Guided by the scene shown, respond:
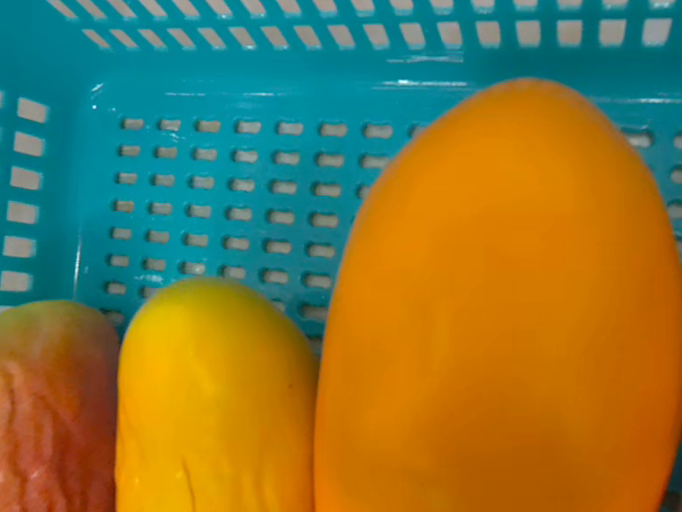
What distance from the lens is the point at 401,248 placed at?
0.112 meters

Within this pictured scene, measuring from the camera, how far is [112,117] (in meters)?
0.220

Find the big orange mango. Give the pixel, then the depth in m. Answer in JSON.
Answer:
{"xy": [505, 386], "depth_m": 0.099}

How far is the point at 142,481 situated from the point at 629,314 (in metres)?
0.108

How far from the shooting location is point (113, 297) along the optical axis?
0.702 ft

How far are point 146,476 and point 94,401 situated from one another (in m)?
0.042

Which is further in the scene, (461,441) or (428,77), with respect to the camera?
(428,77)

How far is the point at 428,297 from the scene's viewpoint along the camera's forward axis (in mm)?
107

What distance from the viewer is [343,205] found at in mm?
184

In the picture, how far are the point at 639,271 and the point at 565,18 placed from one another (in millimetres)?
74

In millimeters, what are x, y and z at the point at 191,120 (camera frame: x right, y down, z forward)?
(-47, -41, 209)

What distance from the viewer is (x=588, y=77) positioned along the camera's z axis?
0.157m

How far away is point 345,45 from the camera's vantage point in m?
0.173

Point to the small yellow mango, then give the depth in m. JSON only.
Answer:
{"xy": [214, 478], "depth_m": 0.131}

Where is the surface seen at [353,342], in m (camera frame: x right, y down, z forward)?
(0.003, 0.016, 0.119)

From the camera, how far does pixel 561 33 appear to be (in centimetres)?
14.8

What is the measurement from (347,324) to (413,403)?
0.023 metres

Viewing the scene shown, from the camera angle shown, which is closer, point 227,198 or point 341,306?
point 341,306

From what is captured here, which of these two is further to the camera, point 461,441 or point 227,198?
point 227,198
